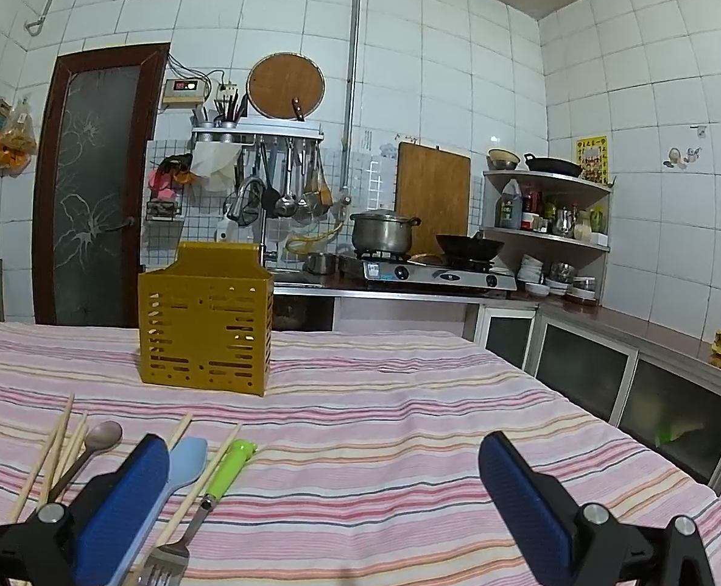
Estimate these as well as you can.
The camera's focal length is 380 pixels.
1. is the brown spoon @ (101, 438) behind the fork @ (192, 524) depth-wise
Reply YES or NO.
YES
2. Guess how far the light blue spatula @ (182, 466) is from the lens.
24 cm
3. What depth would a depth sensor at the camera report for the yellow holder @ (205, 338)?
38 cm
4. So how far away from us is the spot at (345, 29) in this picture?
163 cm
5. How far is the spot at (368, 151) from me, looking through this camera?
177 cm
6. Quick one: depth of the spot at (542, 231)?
180 cm
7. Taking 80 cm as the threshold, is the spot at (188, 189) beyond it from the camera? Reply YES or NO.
YES
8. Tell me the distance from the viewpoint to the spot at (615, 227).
165 cm
